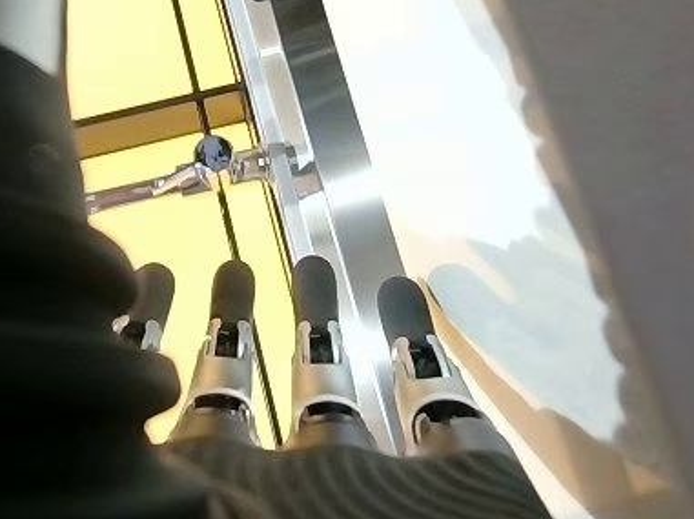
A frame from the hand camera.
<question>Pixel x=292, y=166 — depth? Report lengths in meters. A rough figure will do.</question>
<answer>0.58 metres</answer>
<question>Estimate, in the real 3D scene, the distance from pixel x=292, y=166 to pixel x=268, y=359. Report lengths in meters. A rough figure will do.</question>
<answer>0.25 metres</answer>
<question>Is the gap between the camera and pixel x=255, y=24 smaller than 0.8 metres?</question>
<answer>Yes</answer>
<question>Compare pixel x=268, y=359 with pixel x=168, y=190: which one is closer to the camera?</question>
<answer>Pixel x=168, y=190</answer>
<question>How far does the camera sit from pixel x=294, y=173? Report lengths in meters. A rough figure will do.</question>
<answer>0.58 metres</answer>
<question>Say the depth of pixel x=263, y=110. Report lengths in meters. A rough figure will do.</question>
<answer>0.62 metres</answer>
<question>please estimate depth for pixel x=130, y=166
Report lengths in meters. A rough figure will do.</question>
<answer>0.70 metres</answer>
